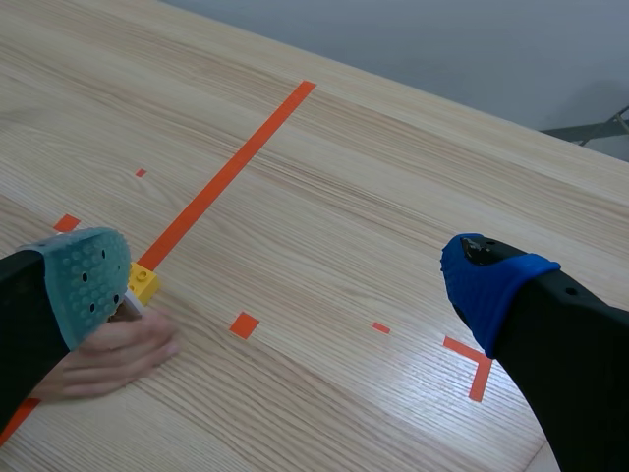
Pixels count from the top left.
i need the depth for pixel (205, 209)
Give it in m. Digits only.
0.402
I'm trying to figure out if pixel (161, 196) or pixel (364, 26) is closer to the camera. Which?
pixel (161, 196)
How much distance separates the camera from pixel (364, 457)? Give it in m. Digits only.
0.289
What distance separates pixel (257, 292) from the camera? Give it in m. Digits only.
0.356
